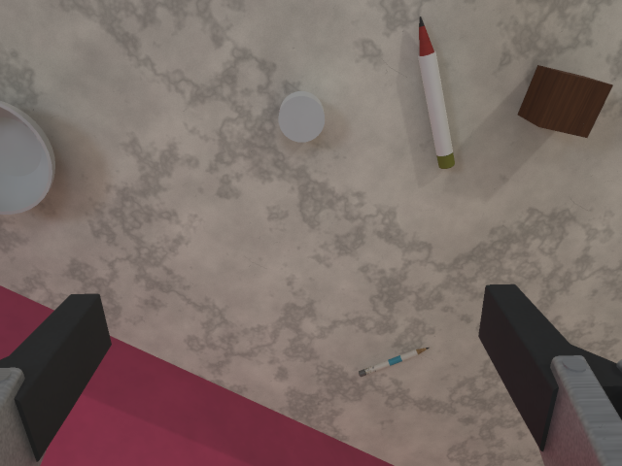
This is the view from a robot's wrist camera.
Centering the claw on the pen at (391, 361) means moving it 10 centimeters to the right and 28 centimeters down.
To line the gripper up with the cube, it should move 21 centimeters to the right and 2 centimeters up.
Compared with the fingertips, the marker at (434, 99) sits off to the side by 11 centimeters to the right.
The forward distance from the fingertips along the approach axis to the cube is 28 centimeters.
